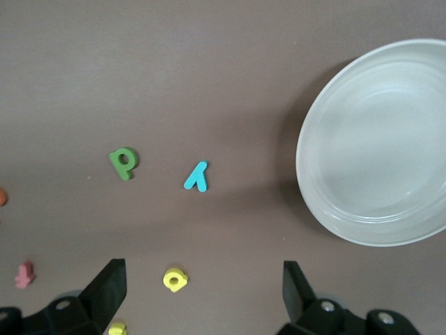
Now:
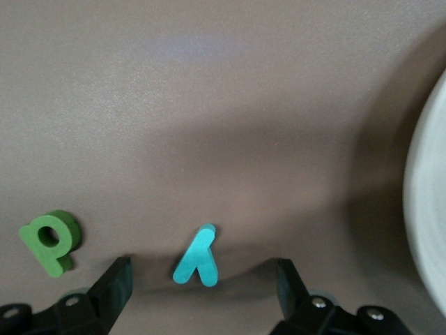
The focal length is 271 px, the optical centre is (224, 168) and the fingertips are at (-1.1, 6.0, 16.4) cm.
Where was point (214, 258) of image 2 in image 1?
[206, 178]
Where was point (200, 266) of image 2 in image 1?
[198, 181]
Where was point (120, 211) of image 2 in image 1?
[159, 149]
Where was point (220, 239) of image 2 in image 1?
[209, 168]
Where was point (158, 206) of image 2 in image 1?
[179, 148]
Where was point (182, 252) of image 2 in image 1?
[189, 173]
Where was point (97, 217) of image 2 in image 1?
[147, 151]
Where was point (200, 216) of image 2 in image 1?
[200, 155]
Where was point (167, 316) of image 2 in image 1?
[179, 206]
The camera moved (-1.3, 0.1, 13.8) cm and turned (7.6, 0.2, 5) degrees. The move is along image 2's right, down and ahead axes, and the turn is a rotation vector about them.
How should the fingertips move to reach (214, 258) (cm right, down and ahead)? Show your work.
Match in image 1: (206, 178)
Lens distortion: small
Corrected for the turn = (206, 178) rotated by (-7.6, -0.2, -5) degrees = (207, 216)
Parallax in y = 216 - 258 = -42 px
Pixels from centre = 216 - 168 = 48 px
Depth = (focal length * move down - pixels from centre * move ahead) / parallax = (271 * 0.1 - 48 * 13.8) / (-42) = (27.1 - 662.4) / (-42) = -635.3 / (-42) = 15.1 cm
Right of the camera = (x - centre x) * depth / focal length = (214 - 224) * 15.1 / 271 = -0.6 cm
Down from the camera = (y - centre y) * depth / focal length = (258 - 168) * 15.1 / 271 = 5.0 cm
From the fingertips = (right, down, depth) - fingertips = (-0.6, 5.0, 15.1) - (-1.1, 6.0, 16.4) = (0.5, -1.0, -1.3) cm
Between the fingers? maybe
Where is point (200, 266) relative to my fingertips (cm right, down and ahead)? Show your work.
Match in image 1: (198, 181)
Lens distortion: small
Corrected for the turn = (198, 181) rotated by (-7.6, -0.2, -5) degrees = (199, 220)
Parallax in y = 220 - 266 = -46 px
Pixels from centre = 220 - 168 = 52 px
Depth = (focal length * move down - pixels from centre * move ahead) / parallax = (271 * 0.1 - 52 * 13.8) / (-46) = (27.1 - 717.6) / (-46) = -690.5 / (-46) = 15.0 cm
Right of the camera = (x - centre x) * depth / focal length = (200 - 224) * 15.0 / 271 = -1.3 cm
Down from the camera = (y - centre y) * depth / focal length = (266 - 168) * 15.0 / 271 = 5.4 cm
From the fingertips = (right, down, depth) - fingertips = (-1.3, 5.4, 15.0) - (-1.1, 6.0, 16.4) = (-0.2, -0.6, -1.4) cm
Between the fingers? yes
